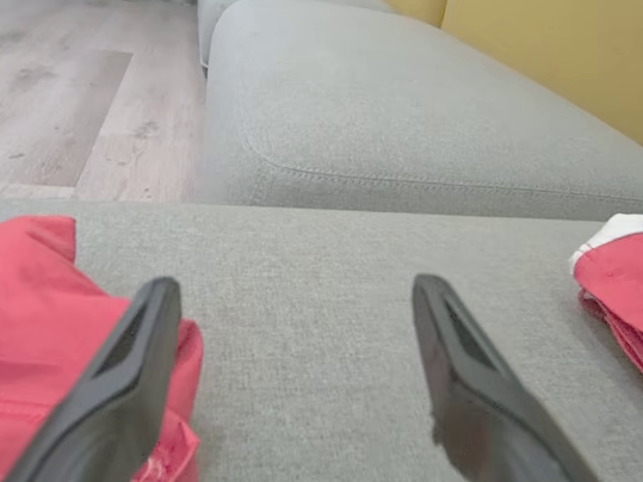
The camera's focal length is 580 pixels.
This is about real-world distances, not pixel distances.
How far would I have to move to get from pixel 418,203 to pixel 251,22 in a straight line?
0.688 m.

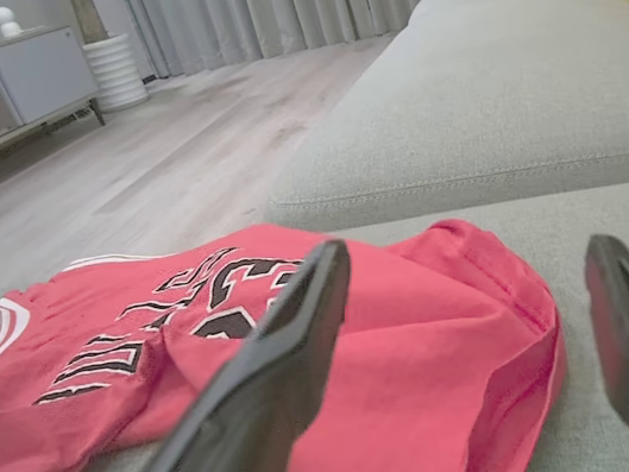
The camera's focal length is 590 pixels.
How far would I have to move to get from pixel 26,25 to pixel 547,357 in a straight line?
3.490 m.

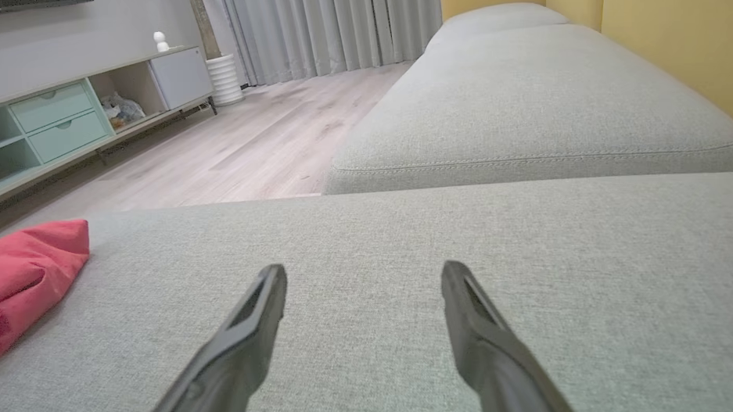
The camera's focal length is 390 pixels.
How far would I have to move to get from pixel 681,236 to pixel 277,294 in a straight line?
0.249 m.

